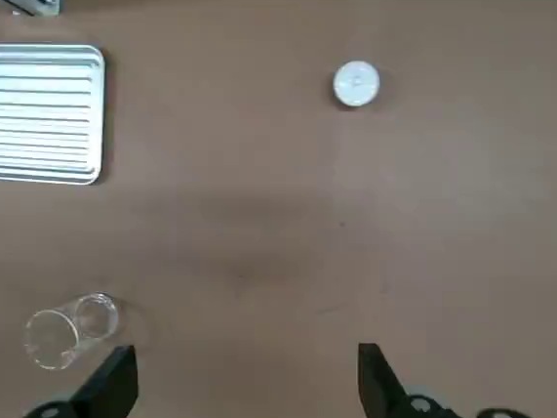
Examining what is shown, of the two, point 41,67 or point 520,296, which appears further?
point 41,67

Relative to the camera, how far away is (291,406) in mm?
520

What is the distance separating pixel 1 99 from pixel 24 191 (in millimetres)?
144

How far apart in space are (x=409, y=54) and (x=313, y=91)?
0.412 ft

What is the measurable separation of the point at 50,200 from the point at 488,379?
2.163 ft

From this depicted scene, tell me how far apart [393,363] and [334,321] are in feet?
0.309

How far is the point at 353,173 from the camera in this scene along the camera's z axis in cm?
49.2

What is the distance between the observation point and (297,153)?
502 mm

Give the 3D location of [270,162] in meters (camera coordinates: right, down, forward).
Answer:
(-0.011, -0.062, 0.508)

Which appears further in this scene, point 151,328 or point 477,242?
point 151,328

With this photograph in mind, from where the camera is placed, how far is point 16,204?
57.2 centimetres

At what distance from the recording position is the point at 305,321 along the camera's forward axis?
0.511m

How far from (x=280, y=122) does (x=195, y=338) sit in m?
0.326

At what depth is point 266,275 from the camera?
1.695 feet

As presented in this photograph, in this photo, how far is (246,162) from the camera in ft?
1.683

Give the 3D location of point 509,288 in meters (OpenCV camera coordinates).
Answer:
(0.287, 0.099, 0.469)

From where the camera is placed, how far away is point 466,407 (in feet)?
1.587

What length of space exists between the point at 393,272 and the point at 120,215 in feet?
1.282

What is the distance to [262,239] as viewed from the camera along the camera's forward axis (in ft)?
1.689

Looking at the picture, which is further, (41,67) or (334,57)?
(41,67)

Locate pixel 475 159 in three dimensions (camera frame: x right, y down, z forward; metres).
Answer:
(0.242, -0.061, 0.468)
